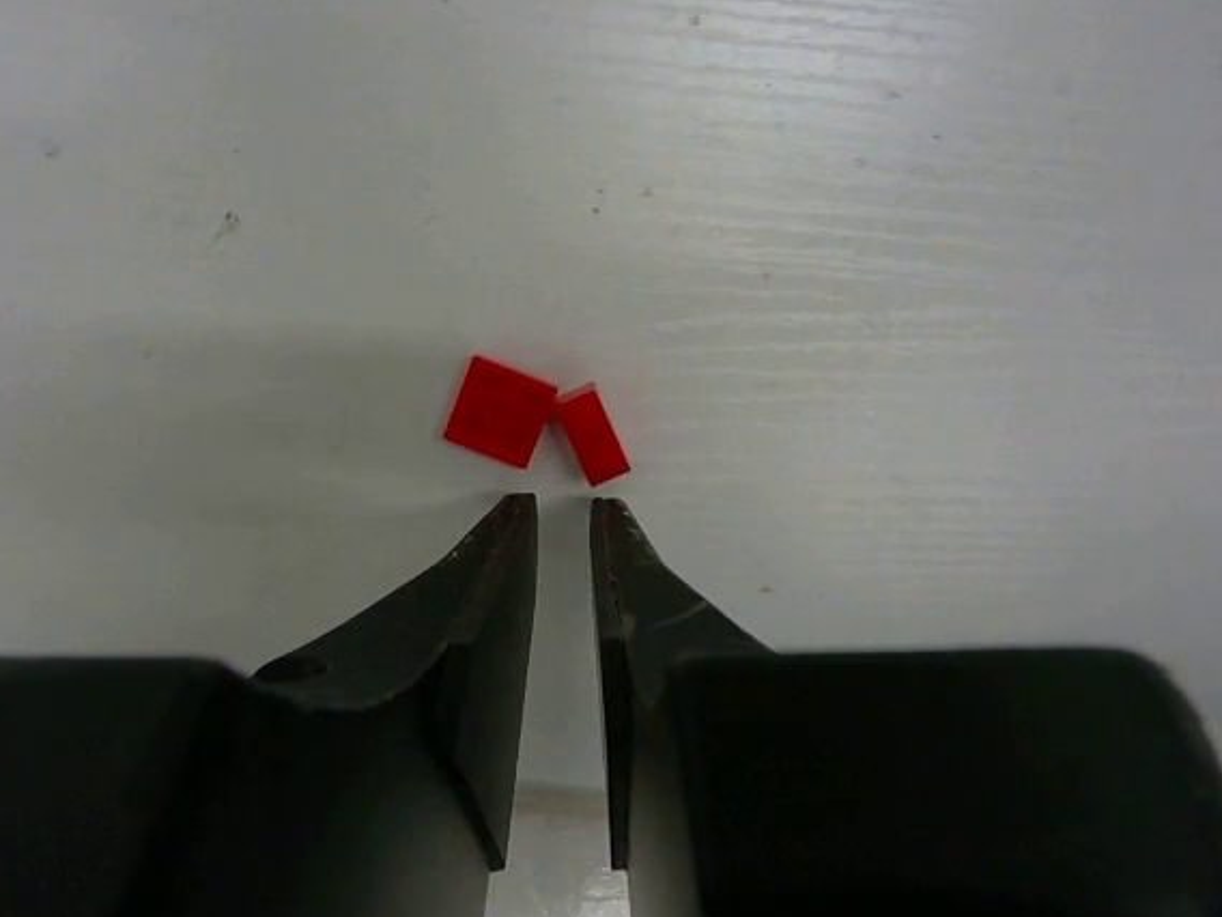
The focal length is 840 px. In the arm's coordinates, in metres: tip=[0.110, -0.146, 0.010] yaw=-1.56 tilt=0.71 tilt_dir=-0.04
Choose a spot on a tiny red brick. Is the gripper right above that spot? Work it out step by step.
Tiny red brick: pixel (581, 412)
Spot straight below the gripper: (574, 505)
Error right in the image: about 0.002 m
Error up in the image: about 0.018 m
Image right, in the arm's axes = (cos(yaw), sin(yaw)) = (cos(-1.56), sin(-1.56)) = (0.011, -1.000)
Image up, in the arm's axes = (-sin(yaw), cos(yaw)) = (1.000, 0.011)
Move = error right * image right + error up * image up = 0.002 * (0.011, -1.000) + 0.018 * (1.000, 0.011) = (0.018, -0.002) m
New position = tip + move = (0.110, -0.146) + (0.018, -0.002) = (0.128, -0.148) m
Distance to move = sqrt(0.018^2 + (-0.002)^2) = 0.018 m
Lined up (within 0.02 m)? 0.018 < 0.02, so yes
